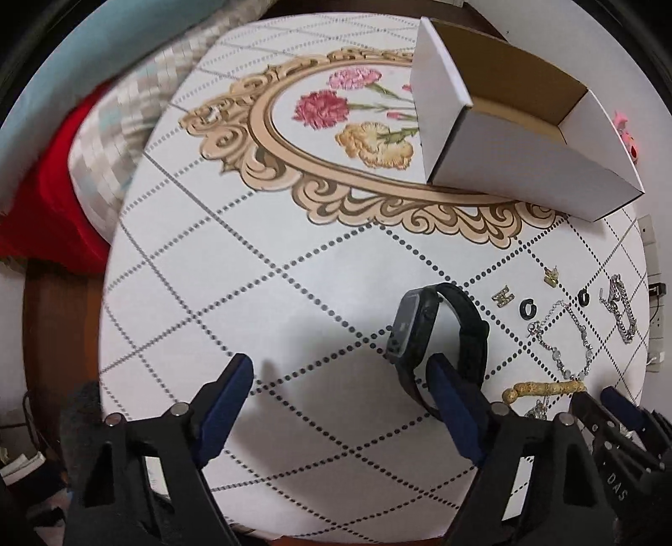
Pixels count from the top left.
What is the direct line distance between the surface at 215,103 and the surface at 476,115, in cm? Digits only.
21.5
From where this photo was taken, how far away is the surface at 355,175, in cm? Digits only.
15.2
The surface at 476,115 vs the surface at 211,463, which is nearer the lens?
surface at 476,115
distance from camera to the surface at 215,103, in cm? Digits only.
17.2
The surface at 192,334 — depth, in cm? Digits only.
14.0
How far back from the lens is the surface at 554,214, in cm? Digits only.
14.4
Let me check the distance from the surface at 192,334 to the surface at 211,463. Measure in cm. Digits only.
9.0
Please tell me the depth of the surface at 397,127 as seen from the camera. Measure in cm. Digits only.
15.8
